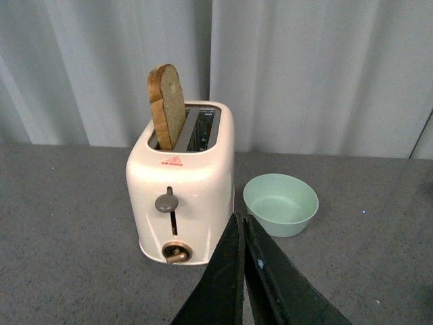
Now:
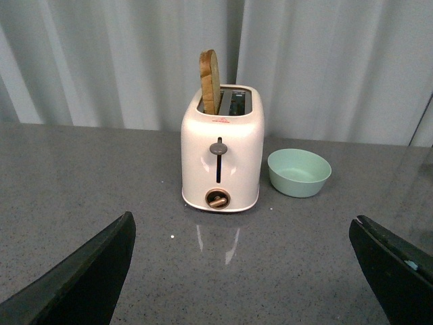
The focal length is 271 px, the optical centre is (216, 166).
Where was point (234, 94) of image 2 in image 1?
[202, 113]
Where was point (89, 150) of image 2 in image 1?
[44, 176]
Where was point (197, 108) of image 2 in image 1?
[149, 142]
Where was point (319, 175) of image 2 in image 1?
[305, 206]
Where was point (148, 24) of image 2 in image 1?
[102, 28]
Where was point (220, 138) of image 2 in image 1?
[169, 188]
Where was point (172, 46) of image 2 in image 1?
[134, 53]
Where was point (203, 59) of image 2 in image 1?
[151, 80]
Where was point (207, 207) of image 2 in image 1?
[165, 261]
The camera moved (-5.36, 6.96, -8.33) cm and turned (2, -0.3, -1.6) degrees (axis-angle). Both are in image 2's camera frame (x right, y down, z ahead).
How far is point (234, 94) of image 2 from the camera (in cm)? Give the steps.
In image 1: (202, 113)
Lens distortion: small
Corrected for the turn = (202, 113) rotated by (-2, 0.3, 1.6) degrees = (205, 122)
Shift in x = 205 - 234 = -29 px
Pixels from centre = 205 - 216 = -11 px
Depth = (focal length · move right - pixels from centre · move ahead) / shift = (271 · (-5.36) - (-11) · (-8.33)) / (-29) = (-1452.56 - 91.63) / (-29) = -1544.19 / (-29) = 53.2 cm
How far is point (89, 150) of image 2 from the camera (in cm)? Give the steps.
In image 1: (44, 176)
Lens distortion: small
Corrected for the turn = (44, 176) rotated by (-2, 0.3, 1.6) degrees = (45, 181)
Shift in x = 45 - 89 = -44 px
Pixels from centre = 45 - 216 = -171 px
Depth = (focal length · move right - pixels from centre · move ahead) / shift = (271 · (-5.36) - (-171) · (-8.33)) / (-44) = (-1452.56 - 1424.43) / (-44) = -2876.99 / (-44) = 65.4 cm
